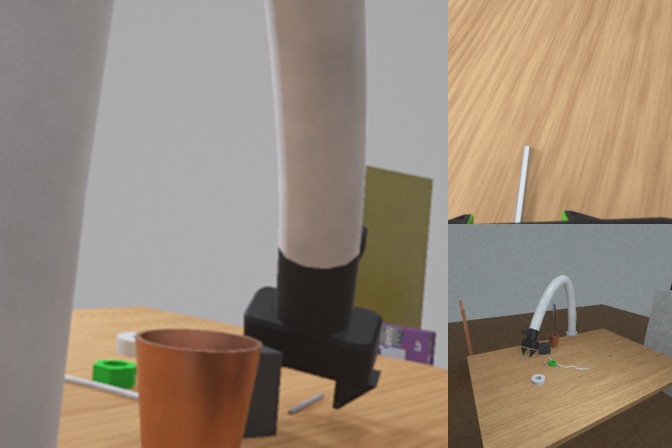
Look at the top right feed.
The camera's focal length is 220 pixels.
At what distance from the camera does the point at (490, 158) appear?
In camera coordinates, the point at (490, 158) has a depth of 5.7 inches.
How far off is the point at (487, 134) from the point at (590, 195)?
The estimated distance from the point at (487, 134) to the point at (590, 195) is 3.2 inches.
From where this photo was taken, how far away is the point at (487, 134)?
The depth of the point at (487, 134) is 6.1 inches.
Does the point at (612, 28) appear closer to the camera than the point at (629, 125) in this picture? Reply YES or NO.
NO
